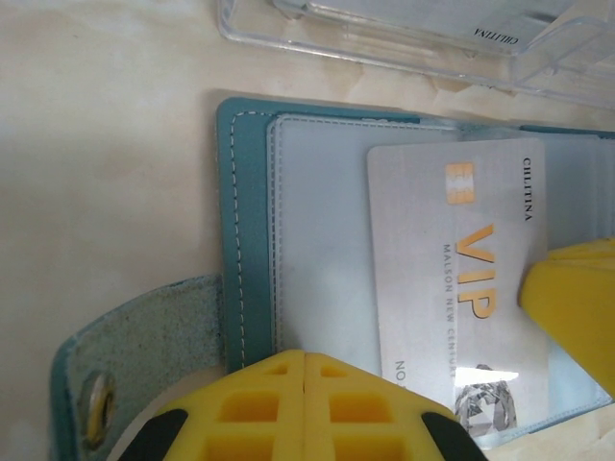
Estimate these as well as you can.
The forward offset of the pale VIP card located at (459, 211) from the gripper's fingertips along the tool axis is 3cm.
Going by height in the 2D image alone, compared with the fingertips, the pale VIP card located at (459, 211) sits higher.
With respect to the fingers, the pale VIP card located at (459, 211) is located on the right.
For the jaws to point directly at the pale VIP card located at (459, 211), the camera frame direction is up.
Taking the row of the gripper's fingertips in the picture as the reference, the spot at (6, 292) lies above it.
